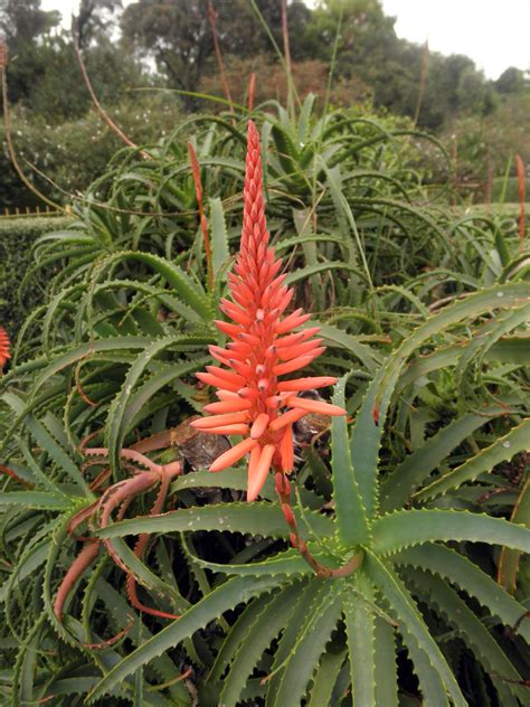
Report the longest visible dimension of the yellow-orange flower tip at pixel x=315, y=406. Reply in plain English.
Measured along its longest side, the yellow-orange flower tip at pixel x=315, y=406 is about 4 centimeters.

